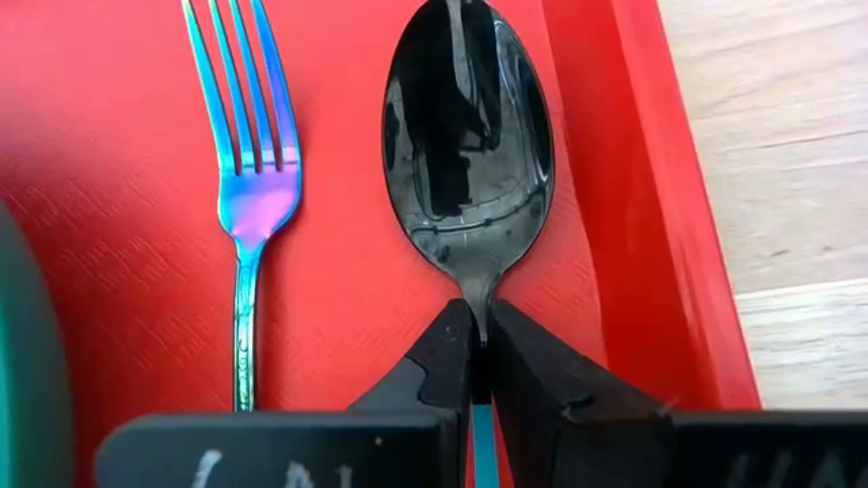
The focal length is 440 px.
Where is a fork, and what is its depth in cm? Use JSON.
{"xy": [261, 190], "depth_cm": 12.2}
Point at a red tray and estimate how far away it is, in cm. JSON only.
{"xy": [110, 160], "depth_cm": 13.7}
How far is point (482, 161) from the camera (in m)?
0.105
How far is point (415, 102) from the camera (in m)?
0.107
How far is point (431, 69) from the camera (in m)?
0.106
